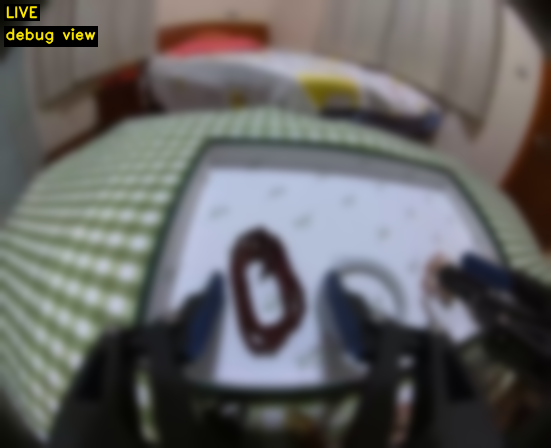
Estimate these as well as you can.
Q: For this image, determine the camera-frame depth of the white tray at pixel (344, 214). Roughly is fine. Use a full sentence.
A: The camera sees the white tray at pixel (344, 214) at a depth of 7 inches.
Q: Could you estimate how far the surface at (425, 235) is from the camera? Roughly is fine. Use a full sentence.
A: The z-distance from the camera to the surface at (425, 235) is 7 inches.
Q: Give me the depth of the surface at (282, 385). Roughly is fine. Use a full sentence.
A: In camera coordinates, the surface at (282, 385) has a depth of 4 inches.
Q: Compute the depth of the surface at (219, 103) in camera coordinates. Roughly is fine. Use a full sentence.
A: In this image, the depth of the surface at (219, 103) is roughly 25 inches.
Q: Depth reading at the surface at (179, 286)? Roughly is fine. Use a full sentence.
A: Measured from the camera, the surface at (179, 286) is 5 inches away.
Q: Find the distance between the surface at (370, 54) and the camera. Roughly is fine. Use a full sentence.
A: The distance between the lens and the surface at (370, 54) is 46 inches.
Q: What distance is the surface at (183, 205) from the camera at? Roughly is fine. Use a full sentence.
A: The surface at (183, 205) appears at a camera distance of 6 inches.
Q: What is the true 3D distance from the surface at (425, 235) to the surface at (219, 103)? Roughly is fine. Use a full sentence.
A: The distance of the surface at (425, 235) from the surface at (219, 103) is about 28 inches.
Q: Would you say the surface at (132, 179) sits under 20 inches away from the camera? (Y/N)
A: Y.
